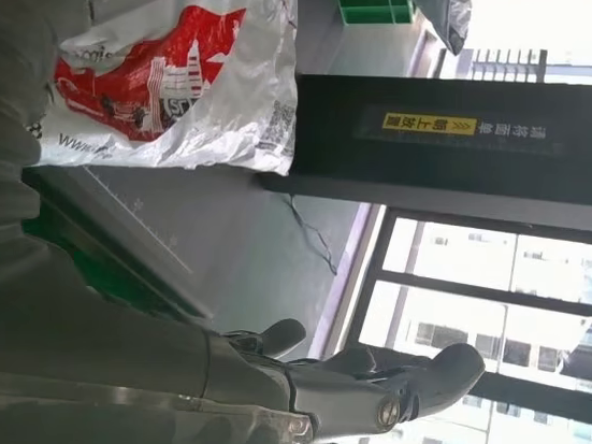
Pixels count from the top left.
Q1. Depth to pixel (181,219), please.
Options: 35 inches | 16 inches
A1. 16 inches

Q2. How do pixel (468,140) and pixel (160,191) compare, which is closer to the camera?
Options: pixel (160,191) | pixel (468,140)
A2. pixel (160,191)

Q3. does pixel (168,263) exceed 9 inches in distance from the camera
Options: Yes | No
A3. Yes

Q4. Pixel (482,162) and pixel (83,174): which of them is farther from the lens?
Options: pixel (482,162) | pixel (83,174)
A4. pixel (482,162)

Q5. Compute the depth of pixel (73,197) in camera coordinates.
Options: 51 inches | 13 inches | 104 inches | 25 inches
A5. 13 inches

